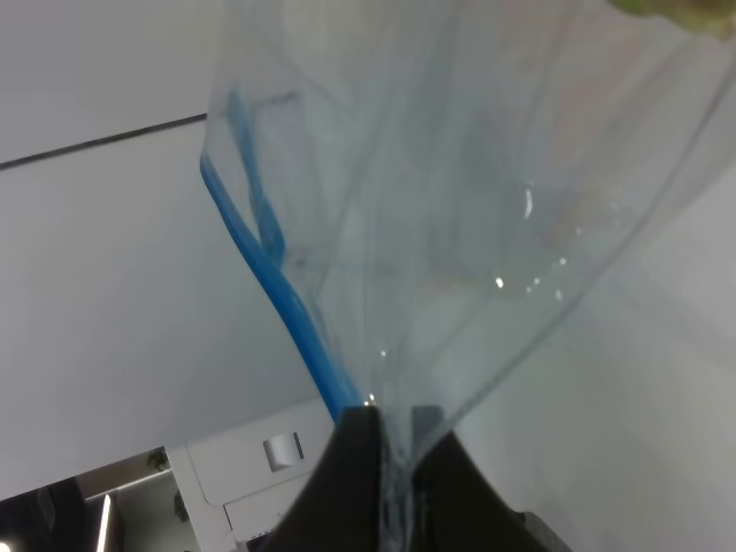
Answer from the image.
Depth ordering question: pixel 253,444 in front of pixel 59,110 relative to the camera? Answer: no
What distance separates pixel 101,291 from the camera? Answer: 0.687 m
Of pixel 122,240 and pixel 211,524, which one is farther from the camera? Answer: pixel 211,524
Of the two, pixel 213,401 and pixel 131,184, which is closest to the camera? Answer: pixel 131,184
